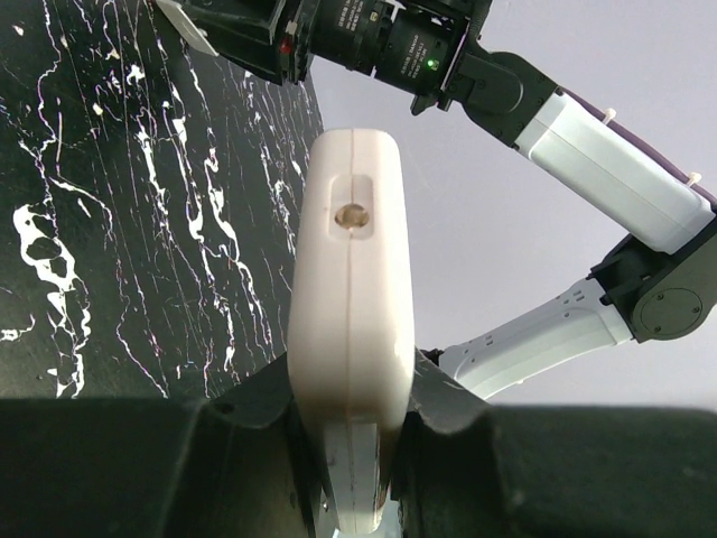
[request] Tell me: pixel [584, 184] or pixel [686, 55], which is nearer the camera?
[reply] Pixel [584, 184]
[request] From where the camera stands, is pixel [271, 228] or pixel [553, 31] closer?
[reply] Pixel [271, 228]
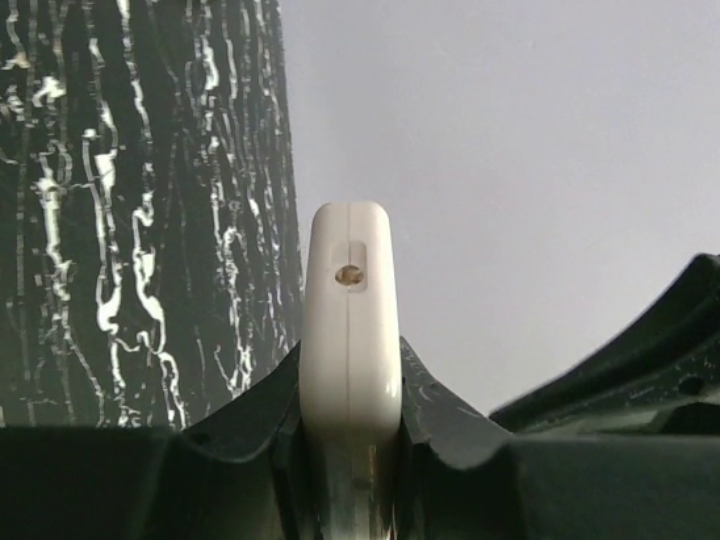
[request] Tell me: pixel [643, 5] or pixel [700, 256], which is nearer the camera?
[reply] Pixel [700, 256]
[request] From where the camera stands, is pixel [58, 301] or pixel [334, 29] closer?
[reply] Pixel [58, 301]
